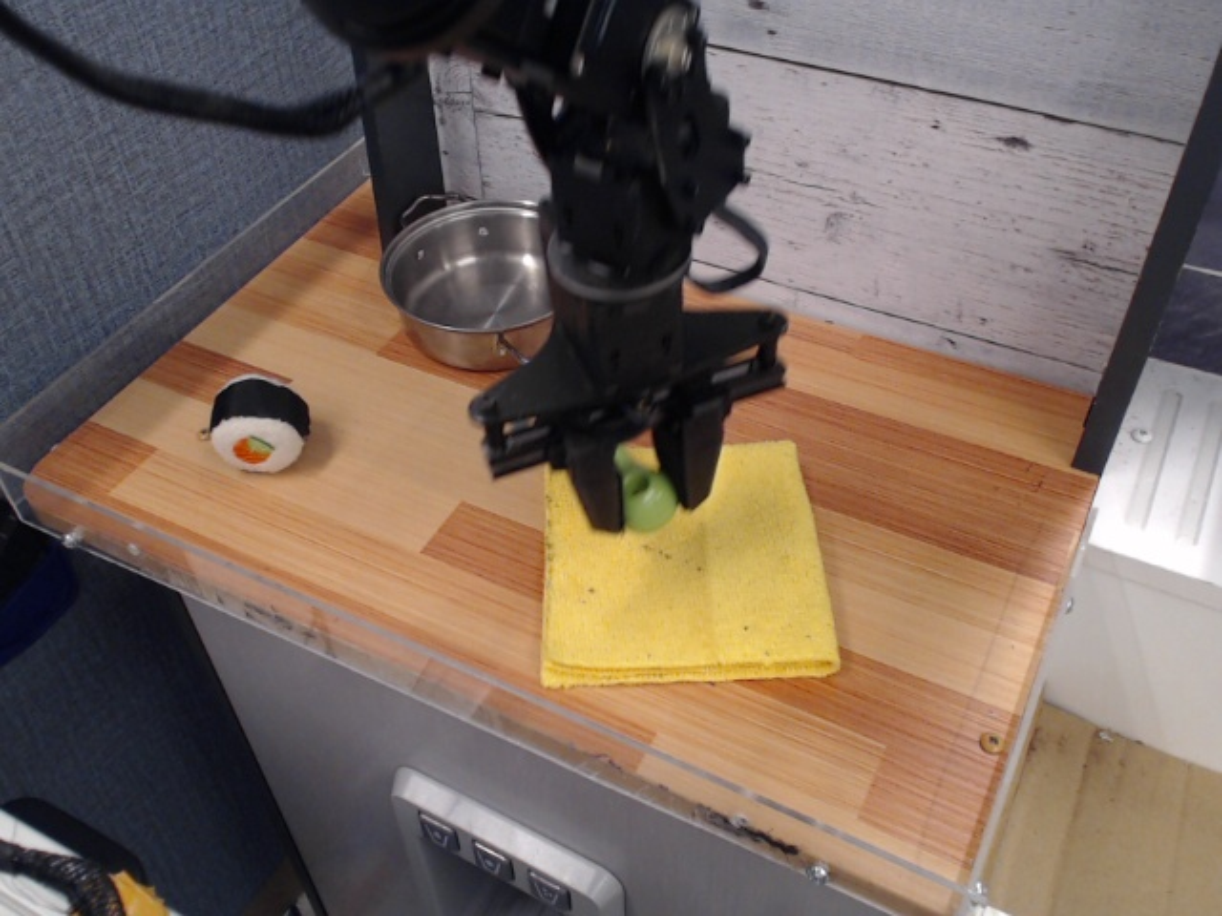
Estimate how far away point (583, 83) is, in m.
0.238
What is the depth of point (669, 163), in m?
0.280
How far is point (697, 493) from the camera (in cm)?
39.2
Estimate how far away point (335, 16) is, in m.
0.205
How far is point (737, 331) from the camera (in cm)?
36.1
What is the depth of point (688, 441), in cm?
37.1
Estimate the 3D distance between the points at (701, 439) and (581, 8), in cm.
16.6
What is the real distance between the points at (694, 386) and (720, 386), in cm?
0.9
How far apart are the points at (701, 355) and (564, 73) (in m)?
0.138
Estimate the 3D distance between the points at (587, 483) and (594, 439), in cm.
1.7
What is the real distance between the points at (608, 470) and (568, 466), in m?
0.014
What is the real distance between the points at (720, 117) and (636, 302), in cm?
5.2
